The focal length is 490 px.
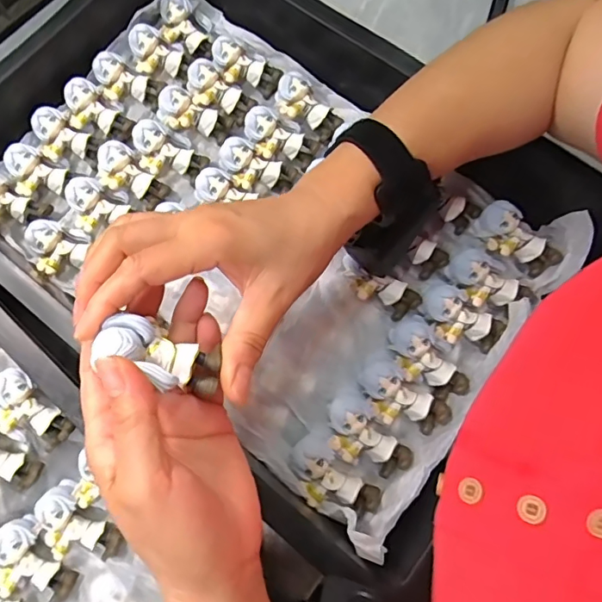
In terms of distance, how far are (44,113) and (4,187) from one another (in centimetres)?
6.5

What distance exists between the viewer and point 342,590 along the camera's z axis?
0.24 metres

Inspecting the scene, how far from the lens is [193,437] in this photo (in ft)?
0.80

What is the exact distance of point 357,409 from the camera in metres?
0.33

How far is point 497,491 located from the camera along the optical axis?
23.5 cm

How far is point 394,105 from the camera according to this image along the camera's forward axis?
300mm

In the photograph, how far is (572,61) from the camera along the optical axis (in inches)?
11.08

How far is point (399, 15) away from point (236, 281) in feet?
1.09

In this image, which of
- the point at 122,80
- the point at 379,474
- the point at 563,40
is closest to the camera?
the point at 563,40

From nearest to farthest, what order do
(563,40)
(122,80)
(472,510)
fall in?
(472,510) < (563,40) < (122,80)

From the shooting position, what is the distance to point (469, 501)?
0.784ft

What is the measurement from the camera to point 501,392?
0.818 ft

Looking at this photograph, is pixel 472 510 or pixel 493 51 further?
pixel 493 51

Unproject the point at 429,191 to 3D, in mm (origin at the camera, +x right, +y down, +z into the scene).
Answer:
(77, -67, 302)

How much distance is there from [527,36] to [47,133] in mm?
337

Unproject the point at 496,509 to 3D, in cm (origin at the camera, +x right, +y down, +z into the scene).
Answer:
(8.6, 9.2, 23.1)

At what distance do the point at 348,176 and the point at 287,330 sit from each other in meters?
0.13

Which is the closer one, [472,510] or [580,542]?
[580,542]

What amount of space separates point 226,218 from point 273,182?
15.4cm

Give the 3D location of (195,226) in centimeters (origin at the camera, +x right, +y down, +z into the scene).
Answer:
(-5.2, -3.7, 23.5)

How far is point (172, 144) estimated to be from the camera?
382mm

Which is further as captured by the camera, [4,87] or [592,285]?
[4,87]

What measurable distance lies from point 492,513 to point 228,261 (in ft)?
0.54
